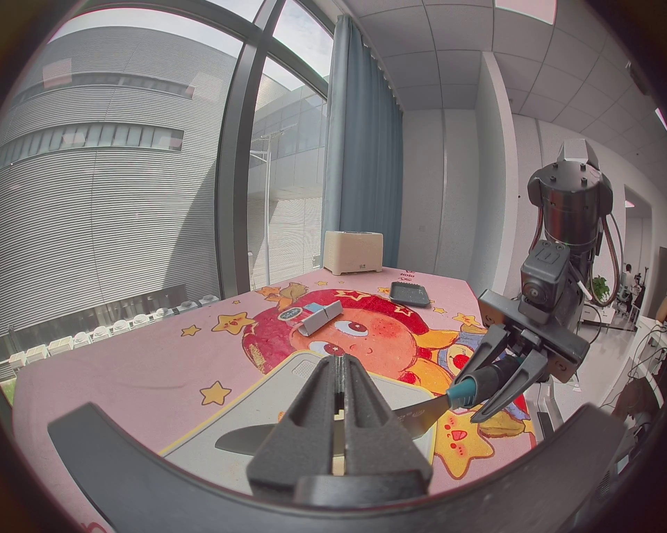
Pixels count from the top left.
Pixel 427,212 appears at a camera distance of 2.541m.
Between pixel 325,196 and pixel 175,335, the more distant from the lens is pixel 325,196.
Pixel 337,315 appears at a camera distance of 0.376m.
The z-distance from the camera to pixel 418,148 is 2.430m.
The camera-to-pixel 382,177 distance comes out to 1.761m.
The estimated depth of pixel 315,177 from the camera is 1.126m.
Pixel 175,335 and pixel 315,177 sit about 1.146m from each other.
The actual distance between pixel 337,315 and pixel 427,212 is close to 2.761m.
